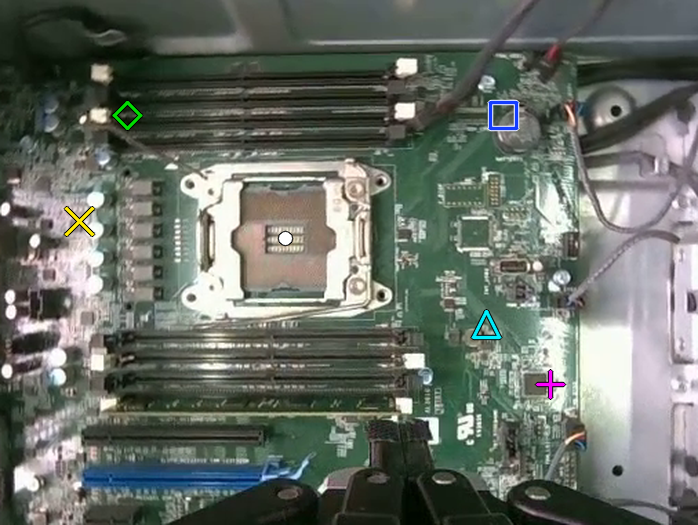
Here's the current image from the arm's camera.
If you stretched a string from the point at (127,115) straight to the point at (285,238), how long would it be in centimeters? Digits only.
9.9
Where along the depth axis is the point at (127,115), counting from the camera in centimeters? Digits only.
27.2
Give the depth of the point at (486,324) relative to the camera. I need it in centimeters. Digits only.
26.3
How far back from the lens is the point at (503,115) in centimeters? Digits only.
26.4
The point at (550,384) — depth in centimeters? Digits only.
26.1
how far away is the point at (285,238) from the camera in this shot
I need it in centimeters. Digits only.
26.8
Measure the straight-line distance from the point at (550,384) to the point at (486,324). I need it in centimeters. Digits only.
4.4
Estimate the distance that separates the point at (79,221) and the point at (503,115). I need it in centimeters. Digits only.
21.7
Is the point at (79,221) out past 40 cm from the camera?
no
